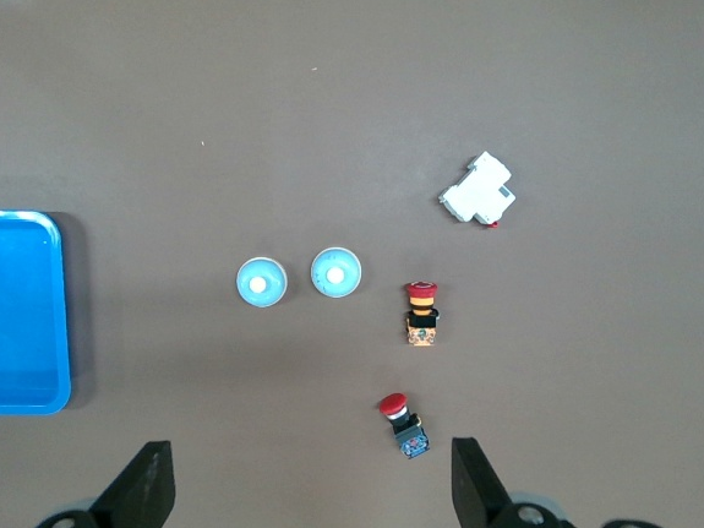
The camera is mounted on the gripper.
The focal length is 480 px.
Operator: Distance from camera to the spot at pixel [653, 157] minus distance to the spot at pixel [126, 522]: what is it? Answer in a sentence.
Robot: The front-to-back separation from the spot at pixel [126, 522] back to the spot at pixel [653, 157] is 47.9 cm.
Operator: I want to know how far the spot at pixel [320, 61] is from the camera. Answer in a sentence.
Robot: From the lens, the spot at pixel [320, 61] is about 58.5 cm away.
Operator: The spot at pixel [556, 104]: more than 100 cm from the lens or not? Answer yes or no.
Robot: No.
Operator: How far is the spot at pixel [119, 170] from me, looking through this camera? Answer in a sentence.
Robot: The spot at pixel [119, 170] sits 59.8 cm from the camera.
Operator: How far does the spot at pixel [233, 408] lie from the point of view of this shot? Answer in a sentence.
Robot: Seen from the camera, the spot at pixel [233, 408] lies at a depth of 63.0 cm.
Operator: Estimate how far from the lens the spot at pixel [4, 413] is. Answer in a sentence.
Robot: The spot at pixel [4, 413] sits 60.5 cm from the camera.
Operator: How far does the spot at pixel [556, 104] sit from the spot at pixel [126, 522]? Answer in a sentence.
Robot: The straight-line distance between the spot at pixel [126, 522] and the spot at pixel [556, 104] is 62.3 cm.
